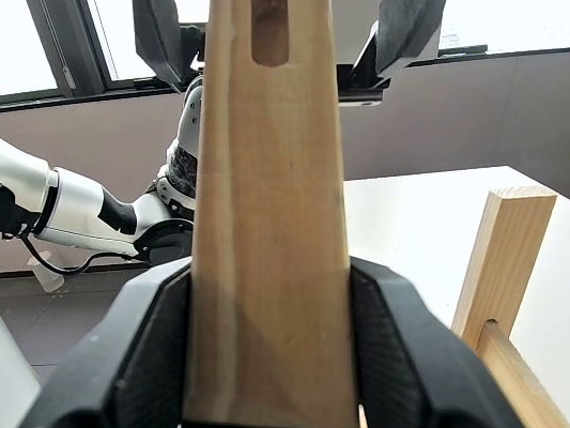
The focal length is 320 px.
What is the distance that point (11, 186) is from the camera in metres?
0.309

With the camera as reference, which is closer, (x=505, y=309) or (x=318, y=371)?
(x=318, y=371)

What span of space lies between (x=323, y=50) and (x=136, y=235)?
328 millimetres

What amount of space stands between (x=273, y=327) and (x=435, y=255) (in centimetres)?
52.8

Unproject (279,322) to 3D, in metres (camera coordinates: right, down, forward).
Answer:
(-0.001, 0.027, 0.078)

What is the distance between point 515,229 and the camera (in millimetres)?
199

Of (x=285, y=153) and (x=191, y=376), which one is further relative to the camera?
(x=285, y=153)

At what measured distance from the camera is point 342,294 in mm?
82

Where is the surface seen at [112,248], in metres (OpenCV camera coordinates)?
(-0.193, 0.039, 0.363)

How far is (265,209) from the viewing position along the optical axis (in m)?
0.089

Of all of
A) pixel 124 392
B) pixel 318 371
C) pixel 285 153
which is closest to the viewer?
pixel 124 392

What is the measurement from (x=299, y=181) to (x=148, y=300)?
0.050 meters

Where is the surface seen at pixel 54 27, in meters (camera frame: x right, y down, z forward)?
(-0.827, -0.665, 1.227)

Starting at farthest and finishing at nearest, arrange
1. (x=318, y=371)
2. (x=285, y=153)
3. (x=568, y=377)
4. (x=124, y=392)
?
(x=568, y=377), (x=285, y=153), (x=318, y=371), (x=124, y=392)

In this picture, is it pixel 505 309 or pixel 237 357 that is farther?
pixel 505 309

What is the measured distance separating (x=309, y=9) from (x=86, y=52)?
145.5cm

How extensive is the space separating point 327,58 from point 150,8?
0.075 meters

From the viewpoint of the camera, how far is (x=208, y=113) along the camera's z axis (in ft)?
0.328

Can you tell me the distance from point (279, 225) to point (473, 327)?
0.195m

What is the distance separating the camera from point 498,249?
20.2cm

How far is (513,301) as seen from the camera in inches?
8.29

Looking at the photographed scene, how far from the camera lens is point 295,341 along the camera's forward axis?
0.077 meters

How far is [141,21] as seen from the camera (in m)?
0.133
